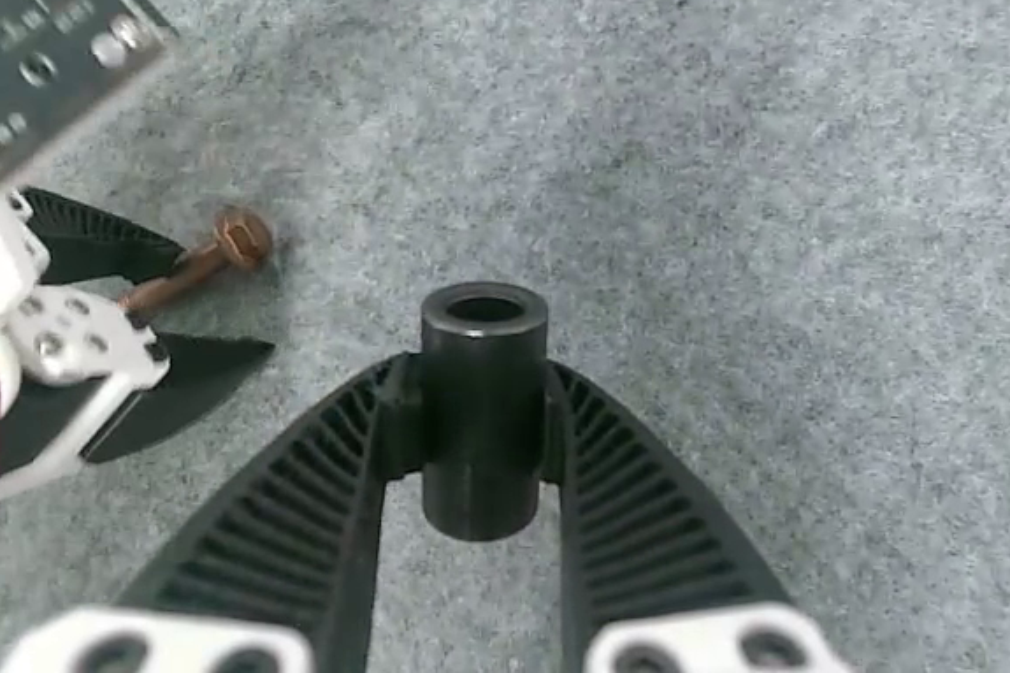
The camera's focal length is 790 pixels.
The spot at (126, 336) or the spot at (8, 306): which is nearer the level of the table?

the spot at (126, 336)

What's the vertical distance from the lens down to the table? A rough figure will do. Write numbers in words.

twenty-two centimetres

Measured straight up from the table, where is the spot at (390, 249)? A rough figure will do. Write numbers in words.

zero centimetres

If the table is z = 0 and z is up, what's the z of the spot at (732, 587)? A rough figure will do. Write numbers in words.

thirteen centimetres

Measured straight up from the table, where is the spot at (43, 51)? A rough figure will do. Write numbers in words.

thirteen centimetres

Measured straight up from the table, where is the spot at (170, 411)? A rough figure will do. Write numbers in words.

five centimetres

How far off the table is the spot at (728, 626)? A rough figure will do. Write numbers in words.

fourteen centimetres

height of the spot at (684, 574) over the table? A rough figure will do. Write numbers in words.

thirteen centimetres

